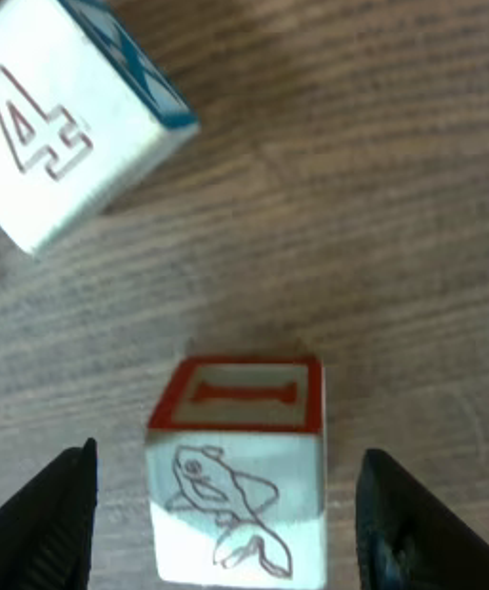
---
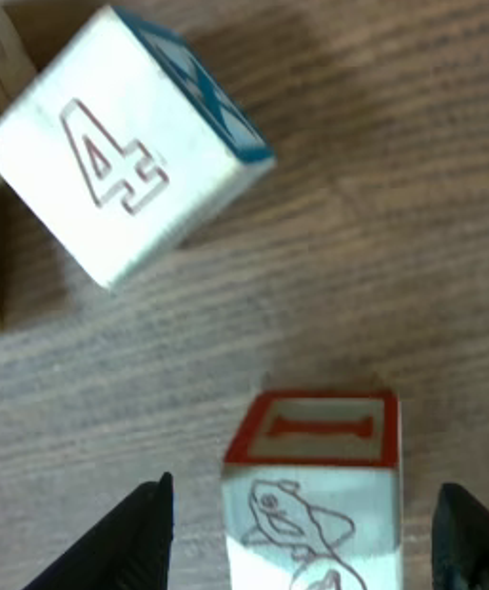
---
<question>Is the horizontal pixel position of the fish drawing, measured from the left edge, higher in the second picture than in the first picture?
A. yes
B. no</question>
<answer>A</answer>
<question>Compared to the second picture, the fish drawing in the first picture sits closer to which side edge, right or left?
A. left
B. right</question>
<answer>A</answer>
